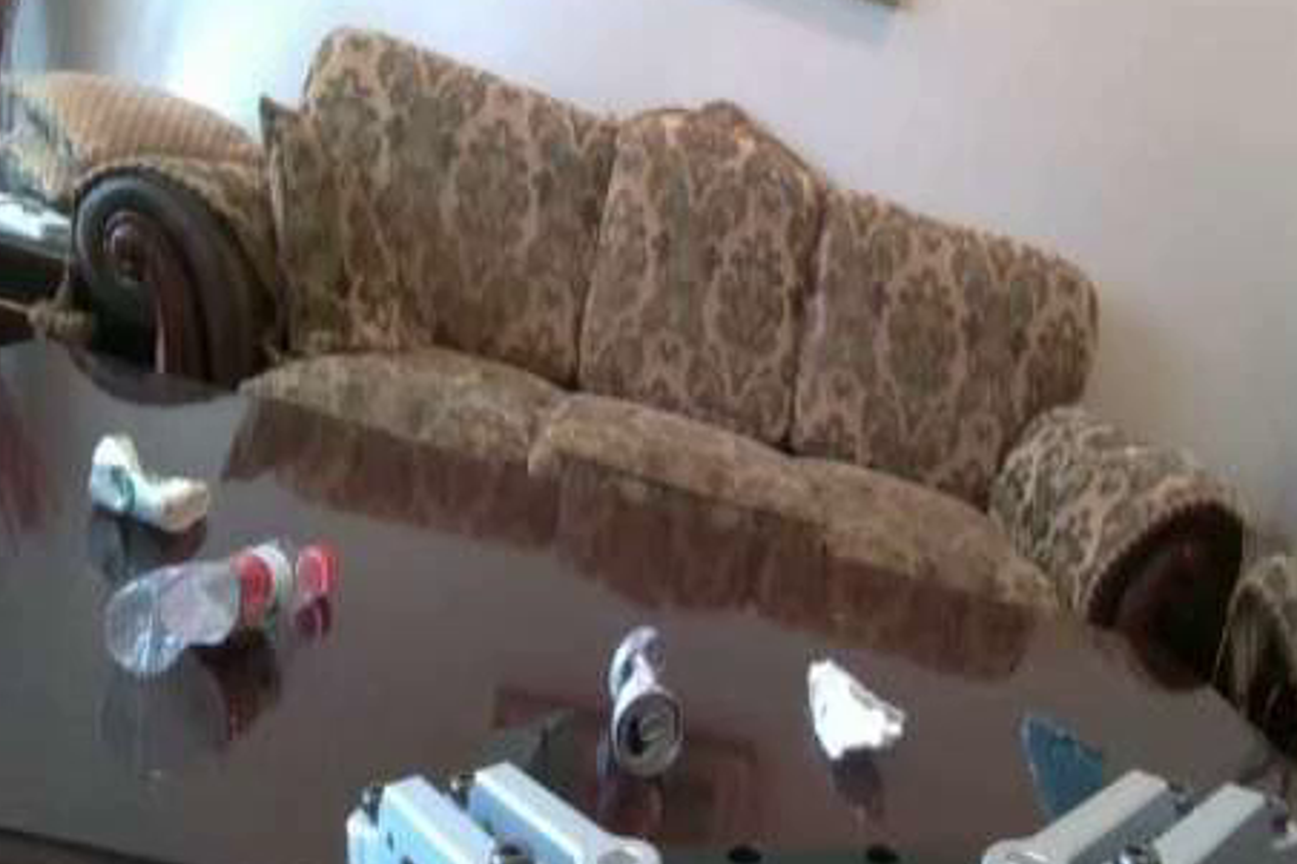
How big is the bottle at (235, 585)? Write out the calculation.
Actual size ≈ 19.7 cm
Opposite edges: (106, 644), (326, 545)
Size in pixels = √((326 - 106)² + (644 - 545)²) = 241 px
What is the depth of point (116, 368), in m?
1.260
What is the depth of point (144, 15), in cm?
247.0
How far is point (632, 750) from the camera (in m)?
0.746
